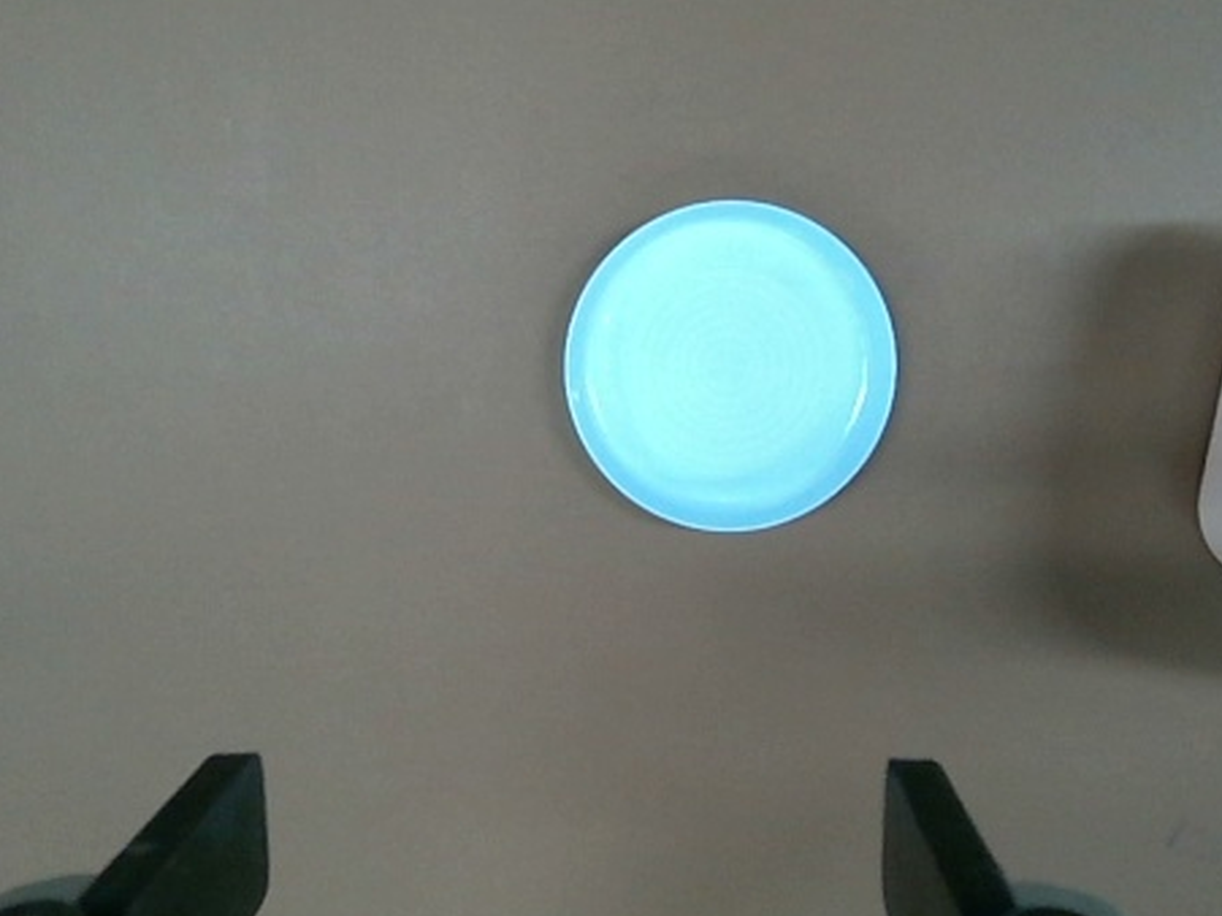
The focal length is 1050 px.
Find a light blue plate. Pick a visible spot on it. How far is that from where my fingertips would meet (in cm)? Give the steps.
Where the fingertips would meet: pixel (574, 818), depth ≈ 16.4 cm
Light blue plate: pixel (730, 348), depth ≈ 60.4 cm
Forward = object depth - fingertip depth = 60.4 - 16.4 = 44.0 cm
Right of the fingertips ≈ 6.2 cm
Down from the fingertips ≈ -10.4 cm
Straight-line distance = sqrt(forward^2 + right^2 + down^2) = sqrt(44.0^2 + 6.2^2 + (-10.4)^2) = 45.6 cm
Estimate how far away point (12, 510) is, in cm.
61.7
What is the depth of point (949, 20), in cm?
59.4
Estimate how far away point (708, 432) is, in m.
0.608
